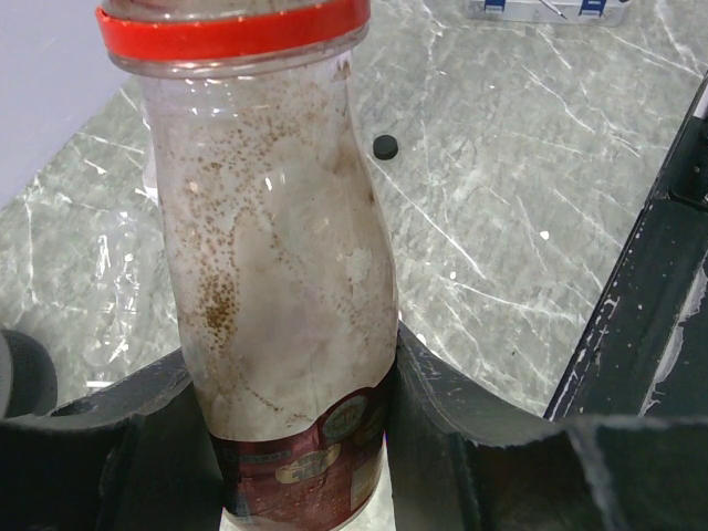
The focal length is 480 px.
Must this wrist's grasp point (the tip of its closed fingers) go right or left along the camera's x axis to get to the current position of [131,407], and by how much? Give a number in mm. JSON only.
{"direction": "left", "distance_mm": 23}

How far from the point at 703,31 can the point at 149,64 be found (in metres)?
0.754

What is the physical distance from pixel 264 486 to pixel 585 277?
456 millimetres

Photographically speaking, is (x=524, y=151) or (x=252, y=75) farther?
(x=524, y=151)

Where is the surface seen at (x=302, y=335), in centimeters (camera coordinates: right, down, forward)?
(-0.9, 1.3, 8.7)

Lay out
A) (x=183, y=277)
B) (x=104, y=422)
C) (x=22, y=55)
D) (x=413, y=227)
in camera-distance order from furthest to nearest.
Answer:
(x=22, y=55), (x=413, y=227), (x=183, y=277), (x=104, y=422)

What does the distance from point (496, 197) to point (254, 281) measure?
0.494 meters

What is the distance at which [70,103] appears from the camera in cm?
65.4

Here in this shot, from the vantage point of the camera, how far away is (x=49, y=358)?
0.517 metres

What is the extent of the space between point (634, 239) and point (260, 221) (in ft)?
1.686

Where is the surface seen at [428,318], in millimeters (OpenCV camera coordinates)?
(75, 53, 485)

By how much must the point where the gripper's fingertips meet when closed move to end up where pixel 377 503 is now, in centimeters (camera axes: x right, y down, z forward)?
(3.3, 19.1, 26.8)

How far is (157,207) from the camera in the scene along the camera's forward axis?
0.593 m

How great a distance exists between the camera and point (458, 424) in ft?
0.223

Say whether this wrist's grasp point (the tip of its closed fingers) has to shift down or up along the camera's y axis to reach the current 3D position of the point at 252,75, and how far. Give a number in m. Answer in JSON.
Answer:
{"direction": "up", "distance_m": 0.045}

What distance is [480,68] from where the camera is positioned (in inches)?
24.57

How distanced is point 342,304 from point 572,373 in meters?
0.419

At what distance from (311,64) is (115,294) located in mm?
550

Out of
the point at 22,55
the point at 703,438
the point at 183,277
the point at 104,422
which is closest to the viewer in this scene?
the point at 703,438

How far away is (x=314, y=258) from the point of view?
0.083 m

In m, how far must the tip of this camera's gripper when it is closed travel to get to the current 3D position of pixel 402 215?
0.405

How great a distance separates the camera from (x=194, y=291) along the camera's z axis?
0.269ft

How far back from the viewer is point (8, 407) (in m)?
0.430

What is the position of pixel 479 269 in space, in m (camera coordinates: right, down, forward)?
(0.130, 0.004, 0.501)

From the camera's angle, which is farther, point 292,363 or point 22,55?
point 22,55

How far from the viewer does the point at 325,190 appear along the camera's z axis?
0.081 metres
